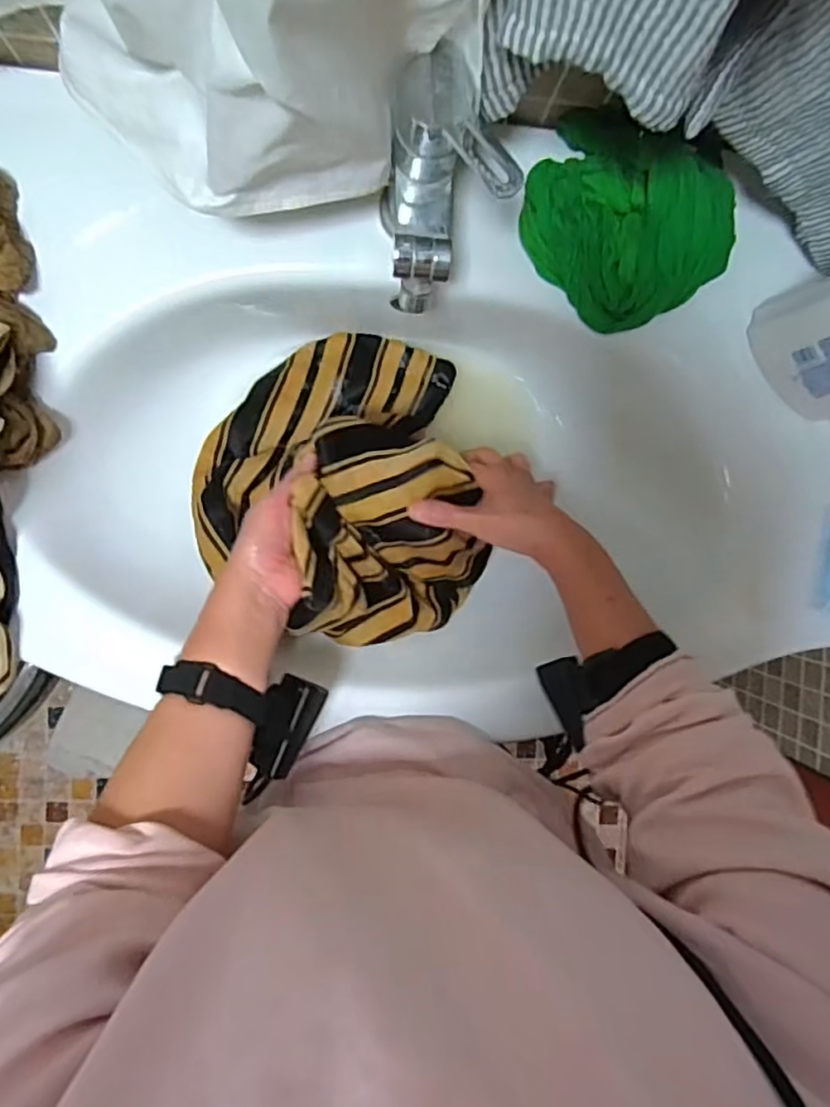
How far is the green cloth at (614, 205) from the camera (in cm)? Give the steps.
Opposite edges: (614, 104), (614, 334)
Actual size ≈ 17.9 cm
Size in pixels = 334 - 104 = 230 px
Focal length ≈ 640 px
Distance from the camera = focal length * actual size / size in pixels = 640 * 17.9 / 230 = 49.8 cm
